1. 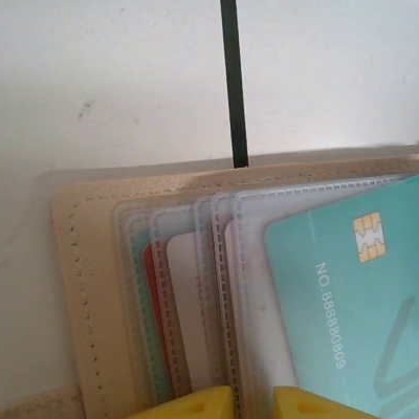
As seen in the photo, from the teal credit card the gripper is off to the left.
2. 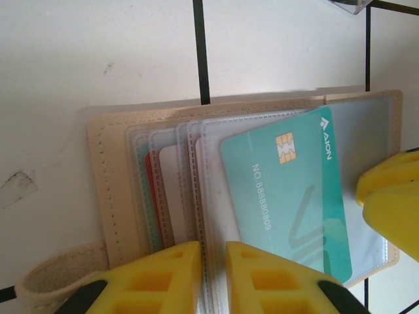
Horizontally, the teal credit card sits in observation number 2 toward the right.
